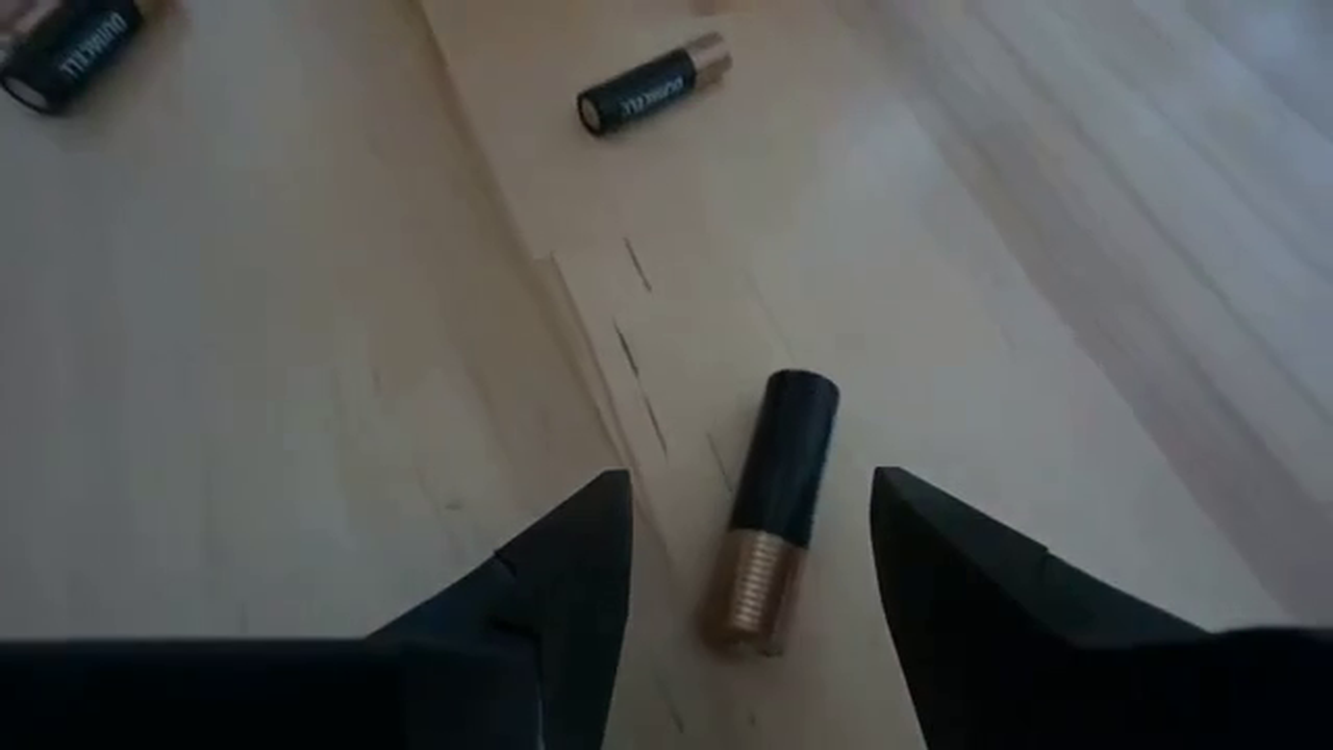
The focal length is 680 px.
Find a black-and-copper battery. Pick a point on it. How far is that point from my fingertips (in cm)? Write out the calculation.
Where the fingertips would meet: pixel (737, 495), depth ≈ 10.9 cm
Black-and-copper battery: pixel (650, 86), depth ≈ 16.3 cm
Ahead = object depth - fingertip depth = 16.3 - 10.9 = 5.4 cm
Right of the fingertips ≈ -1.6 cm
Down from the fingertips ≈ -8.9 cm
Distance = √(ahead² + right² + down²) = √(5.4² + (-1.6)² + (-8.9)²) = 10.5 cm
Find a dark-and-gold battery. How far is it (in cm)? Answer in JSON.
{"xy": [63, 55], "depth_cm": 13.9}
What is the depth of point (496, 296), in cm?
13.9
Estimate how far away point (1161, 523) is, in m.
0.141
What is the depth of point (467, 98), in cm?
16.3
